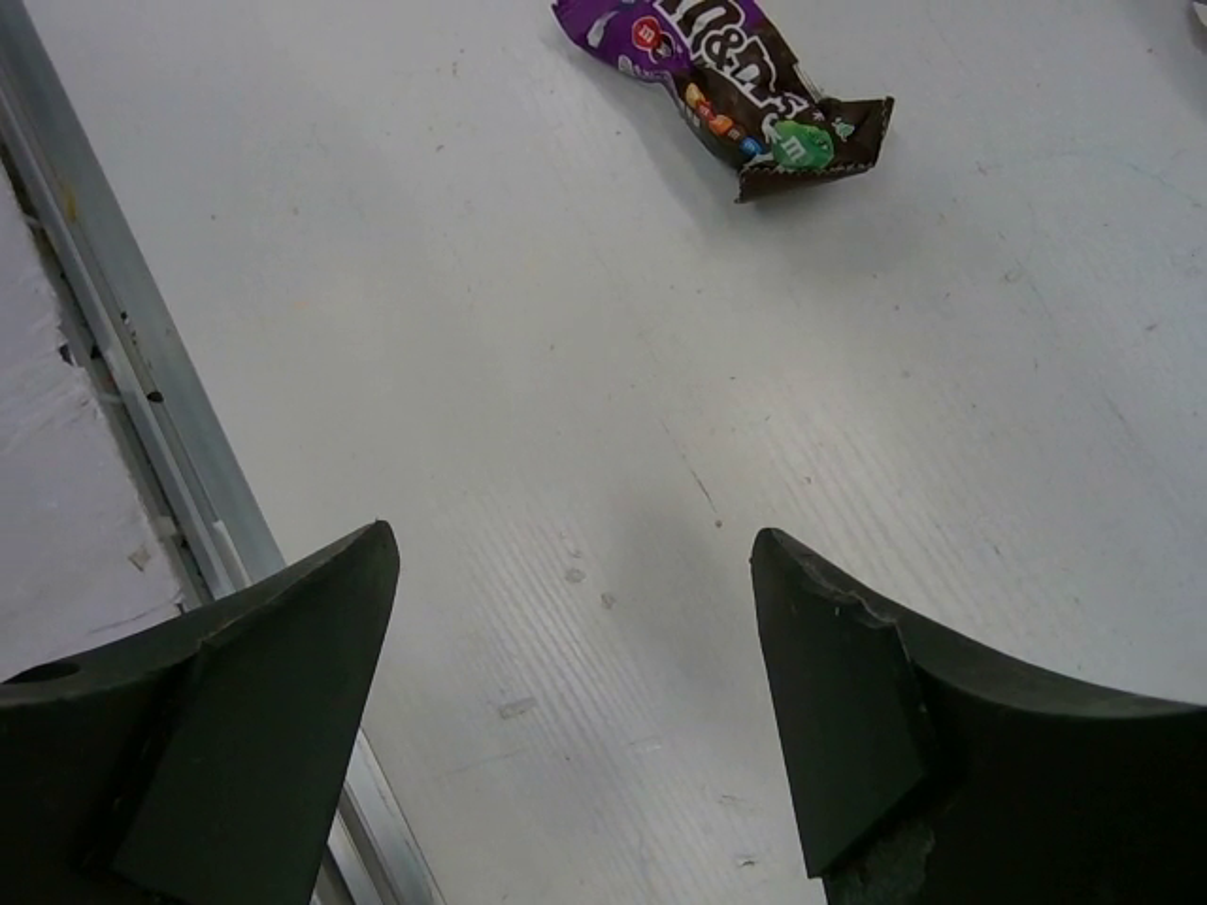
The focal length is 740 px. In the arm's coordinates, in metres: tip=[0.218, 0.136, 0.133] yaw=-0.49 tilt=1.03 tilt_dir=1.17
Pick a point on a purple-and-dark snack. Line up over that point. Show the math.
Purple-and-dark snack: at (719, 55)
Going straight down, the gripper lands at: (635, 553)
Offset right in the image ~ 0.031 m
Offset up in the image ~ 0.166 m
Image right, in the arm's axes = (cos(yaw), sin(yaw)) = (cos(-0.49), sin(-0.49)) = (0.882, -0.471)
Image up, in the arm's axes = (-sin(yaw), cos(yaw)) = (0.471, 0.882)
Move = offset right * image right + offset up * image up = 0.031 * (0.882, -0.471) + 0.166 * (0.471, 0.882) = (0.106, 0.132) m
Goal = tip + move = (0.218, 0.136) + (0.106, 0.132) = (0.324, 0.268) m
Distance to move = sqrt(0.106**2 + 0.132**2) = 0.169 m
Lined up to begin with (within 0.02 m)? 0.169 >= 0.02, so no
